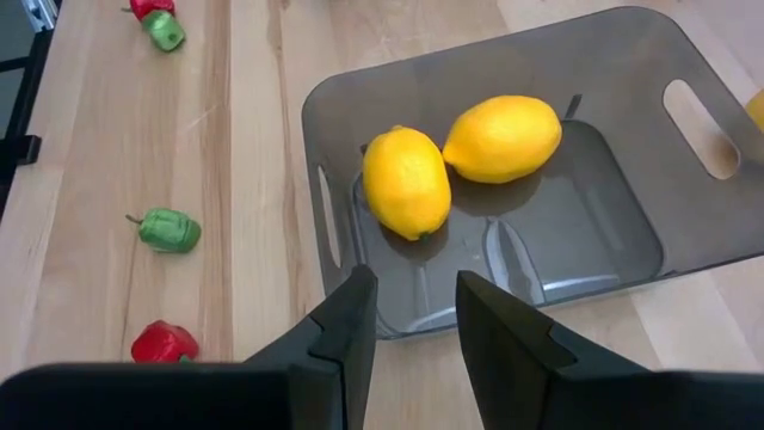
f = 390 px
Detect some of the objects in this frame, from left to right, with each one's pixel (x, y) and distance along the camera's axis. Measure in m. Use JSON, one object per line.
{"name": "red pepper", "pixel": [160, 341], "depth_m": 0.216}
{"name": "green pepper", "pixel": [162, 28], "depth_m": 0.340}
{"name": "green pepper", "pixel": [164, 229], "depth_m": 0.251}
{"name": "yellow lemon", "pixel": [406, 185], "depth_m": 0.209}
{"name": "yellow lemon", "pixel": [501, 139], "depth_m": 0.215}

